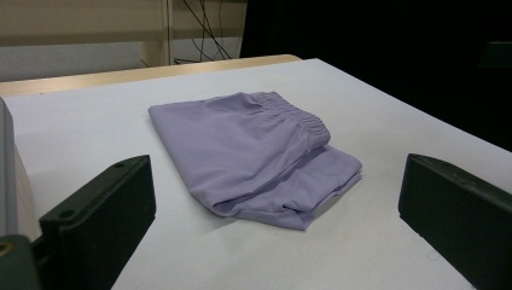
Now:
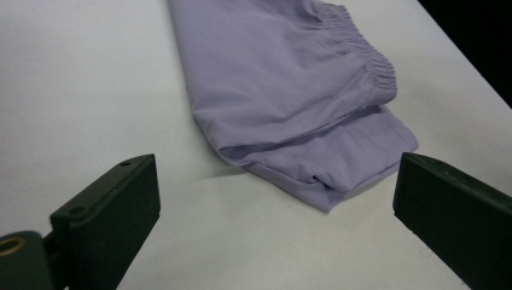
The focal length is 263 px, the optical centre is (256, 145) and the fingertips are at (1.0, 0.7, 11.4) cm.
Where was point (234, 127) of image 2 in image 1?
[219, 190]
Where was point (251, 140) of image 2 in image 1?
[233, 195]
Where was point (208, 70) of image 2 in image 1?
[192, 161]
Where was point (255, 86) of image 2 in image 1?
[227, 161]
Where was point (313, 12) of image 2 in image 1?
[254, 102]
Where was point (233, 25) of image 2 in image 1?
[202, 128]
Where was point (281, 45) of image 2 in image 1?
[239, 129]
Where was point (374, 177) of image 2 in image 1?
[330, 194]
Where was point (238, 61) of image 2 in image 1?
[211, 149]
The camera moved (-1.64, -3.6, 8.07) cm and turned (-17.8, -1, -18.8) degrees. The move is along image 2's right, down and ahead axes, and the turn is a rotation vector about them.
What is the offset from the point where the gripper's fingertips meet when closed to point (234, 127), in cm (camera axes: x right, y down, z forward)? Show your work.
In image 1: (219, 190)
Lens distortion: small
With the camera's turn undone = (219, 190) rotated by (17.8, 1, 18.8) degrees = (224, 95)
Shift in y = 95 - 127 = -32 px
Pixels from centre = 95 - 145 = -50 px
Depth = (focal length * move down - pixels from centre * move ahead) / shift = (263 * (-3.6) - (-50) * 8.07) / (-32) = (-946.8 - (-403.5)) / (-32) = -543.3 / (-32) = 17.0 cm
Right of the camera = (x - centre x) * depth / focal length = (234 - 256) * 17.0 / 263 = -1.4 cm
Down from the camera = (y - centre y) * depth / focal length = (127 - 145) * 17.0 / 263 = -1.2 cm
From the fingertips = (right, down, depth) - fingertips = (-1.4, -1.2, 17.0) - (1.0, 0.7, 11.4) = (-2.4, -1.9, 5.6) cm
Is that point where the fingertips would close? no
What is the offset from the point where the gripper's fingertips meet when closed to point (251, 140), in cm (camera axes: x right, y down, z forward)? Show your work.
In image 1: (233, 195)
Lens distortion: small
With the camera's turn undone = (233, 195) rotated by (17.8, 1, 18.8) degrees = (236, 105)
Shift in y = 105 - 140 = -35 px
Pixels from centre = 105 - 145 = -40 px
Depth = (focal length * move down - pixels from centre * move ahead) / shift = (263 * (-3.6) - (-40) * 8.07) / (-35) = (-946.8 - (-322.8)) / (-35) = -624 / (-35) = 17.8 cm
Right of the camera = (x - centre x) * depth / focal length = (251 - 256) * 17.8 / 263 = -0.3 cm
Down from the camera = (y - centre y) * depth / focal length = (140 - 145) * 17.8 / 263 = -0.3 cm
From the fingertips = (right, down, depth) - fingertips = (-0.3, -0.3, 17.8) - (1.0, 0.7, 11.4) = (-1.3, -1.0, 6.4) cm
Is that point where the fingertips would close? no
